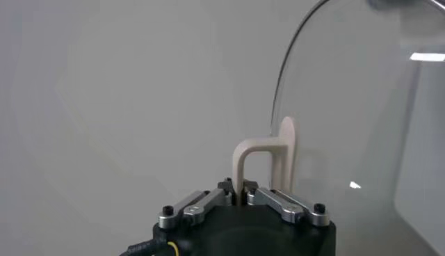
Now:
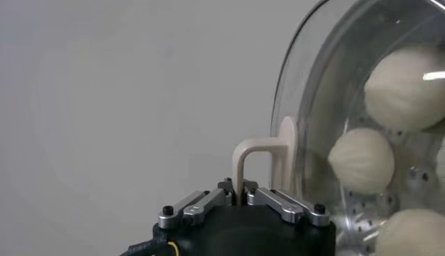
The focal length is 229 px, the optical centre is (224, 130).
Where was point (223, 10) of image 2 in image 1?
out of view
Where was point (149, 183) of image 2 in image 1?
[198, 25]
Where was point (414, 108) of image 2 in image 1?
out of view
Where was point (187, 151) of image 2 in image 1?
out of view
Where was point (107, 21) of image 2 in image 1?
out of view
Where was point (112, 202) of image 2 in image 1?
[167, 49]
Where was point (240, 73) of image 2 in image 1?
out of view
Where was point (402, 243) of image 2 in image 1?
out of view
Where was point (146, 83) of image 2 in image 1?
out of view
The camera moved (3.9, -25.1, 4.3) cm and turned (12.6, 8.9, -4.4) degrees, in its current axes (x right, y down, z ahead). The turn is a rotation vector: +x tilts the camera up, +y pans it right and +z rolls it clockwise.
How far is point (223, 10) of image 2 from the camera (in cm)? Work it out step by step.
Match in image 1: out of view, so can't triangulate
Estimated depth ≈ 47.2 cm
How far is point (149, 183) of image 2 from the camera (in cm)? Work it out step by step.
Match in image 1: (198, 25)
Lens distortion: small
Corrected for the turn = (198, 25) rotated by (-12.6, -8.9, 4.4) degrees = (170, 76)
Shift in y = 76 - 183 = -107 px
Pixels from centre = 76 - 130 = -54 px
Depth = (focal length * move down - pixels from centre * move ahead) / shift = (229 * (-25.1) - (-54) * 4.3) / (-107) = (-5747.9 - (-232.2)) / (-107) = -5515.7 / (-107) = 51.5 cm
